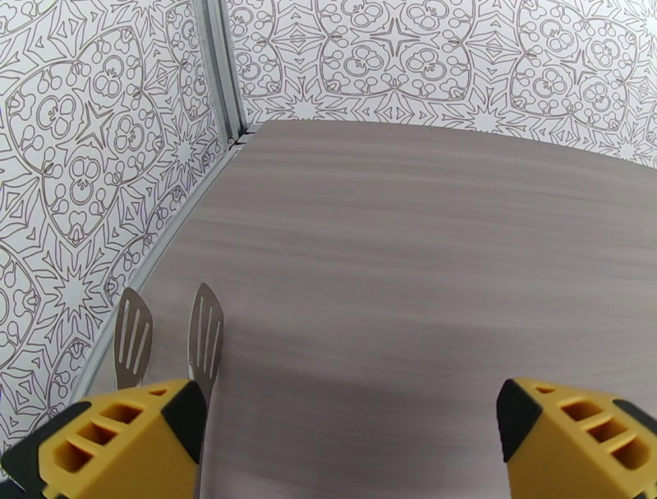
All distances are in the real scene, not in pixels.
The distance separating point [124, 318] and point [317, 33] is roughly 0.372 metres.
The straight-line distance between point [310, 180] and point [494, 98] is 0.257 metres.
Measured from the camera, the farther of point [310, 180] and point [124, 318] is point [310, 180].
